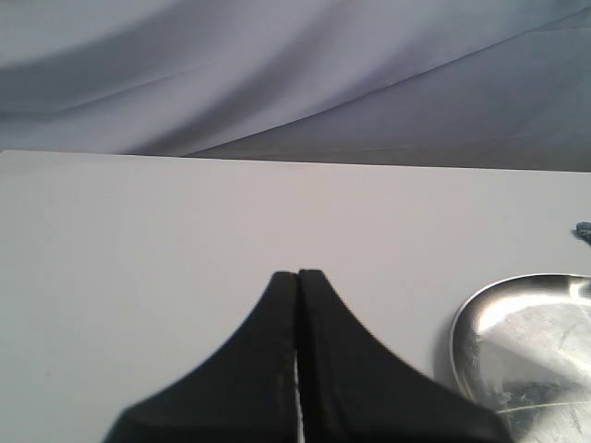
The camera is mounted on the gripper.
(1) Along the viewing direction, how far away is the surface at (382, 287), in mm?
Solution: The surface at (382, 287) sits 432 millimetres from the camera.
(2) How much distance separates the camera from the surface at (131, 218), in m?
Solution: The range from the camera to the surface at (131, 218) is 0.550 metres.
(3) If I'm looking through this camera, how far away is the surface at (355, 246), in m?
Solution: Relative to the camera, the surface at (355, 246) sits at a depth of 0.495 metres.
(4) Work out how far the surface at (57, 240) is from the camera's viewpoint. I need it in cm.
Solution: In this image, the depth of the surface at (57, 240) is roughly 50.6 centimetres.
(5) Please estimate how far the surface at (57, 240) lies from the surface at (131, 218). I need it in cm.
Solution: The actual distance between the surface at (57, 240) and the surface at (131, 218) is close to 8.2 centimetres.
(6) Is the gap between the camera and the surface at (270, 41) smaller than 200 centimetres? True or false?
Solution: True.
